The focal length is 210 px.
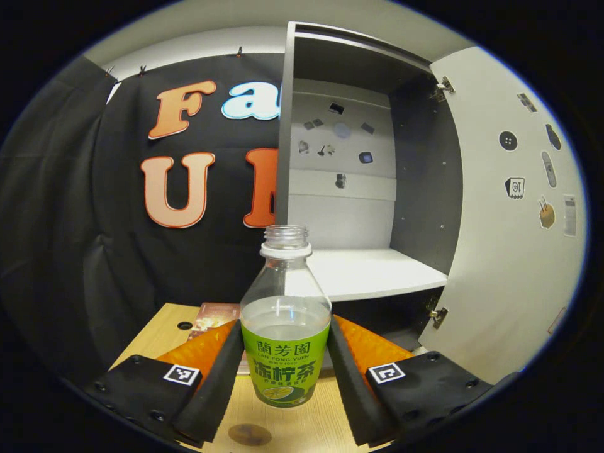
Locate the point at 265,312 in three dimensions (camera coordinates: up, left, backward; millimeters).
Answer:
(-55, 20, -103)

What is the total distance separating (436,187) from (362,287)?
33.3 centimetres

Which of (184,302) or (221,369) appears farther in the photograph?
(184,302)

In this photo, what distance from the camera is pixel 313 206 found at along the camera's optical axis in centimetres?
56.2

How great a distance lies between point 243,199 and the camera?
2.241ft

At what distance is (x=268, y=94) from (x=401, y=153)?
56.4 centimetres

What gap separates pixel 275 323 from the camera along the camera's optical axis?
100mm

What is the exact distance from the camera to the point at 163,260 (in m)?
0.686

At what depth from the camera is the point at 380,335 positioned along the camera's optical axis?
40.3 centimetres

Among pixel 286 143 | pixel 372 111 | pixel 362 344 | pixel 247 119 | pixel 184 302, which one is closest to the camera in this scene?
pixel 362 344

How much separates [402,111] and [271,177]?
527 mm

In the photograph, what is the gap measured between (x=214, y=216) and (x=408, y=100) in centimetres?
81.0

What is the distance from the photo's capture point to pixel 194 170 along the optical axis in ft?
2.115

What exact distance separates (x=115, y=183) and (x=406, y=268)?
3.618 feet

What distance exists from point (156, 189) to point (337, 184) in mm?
679

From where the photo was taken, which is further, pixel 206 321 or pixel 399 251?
pixel 399 251

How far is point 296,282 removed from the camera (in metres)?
0.112

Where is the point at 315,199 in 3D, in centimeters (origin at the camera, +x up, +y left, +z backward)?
(8.5, -3.9, -56.0)

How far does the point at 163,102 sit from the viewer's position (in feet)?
1.836

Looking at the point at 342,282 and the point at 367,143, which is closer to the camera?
the point at 342,282

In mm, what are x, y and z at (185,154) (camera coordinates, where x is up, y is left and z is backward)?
(318, 439, -631)

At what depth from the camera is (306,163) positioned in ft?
1.796

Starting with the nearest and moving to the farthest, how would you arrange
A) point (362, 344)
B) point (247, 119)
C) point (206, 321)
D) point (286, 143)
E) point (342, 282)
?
point (362, 344), point (286, 143), point (342, 282), point (206, 321), point (247, 119)
